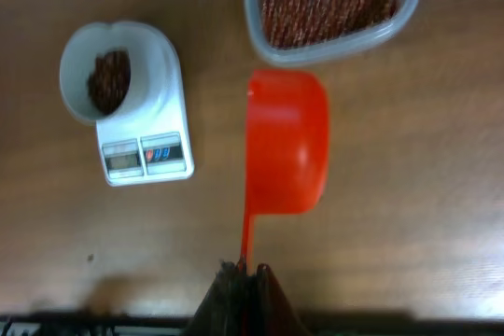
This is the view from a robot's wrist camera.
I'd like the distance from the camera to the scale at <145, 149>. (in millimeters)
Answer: 440 millimeters
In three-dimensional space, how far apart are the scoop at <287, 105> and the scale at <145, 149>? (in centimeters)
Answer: 37.9 centimeters
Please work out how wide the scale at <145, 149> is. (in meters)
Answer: 0.148 meters
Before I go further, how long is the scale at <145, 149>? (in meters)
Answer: 0.230 meters
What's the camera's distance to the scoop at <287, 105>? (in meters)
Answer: 0.100 meters
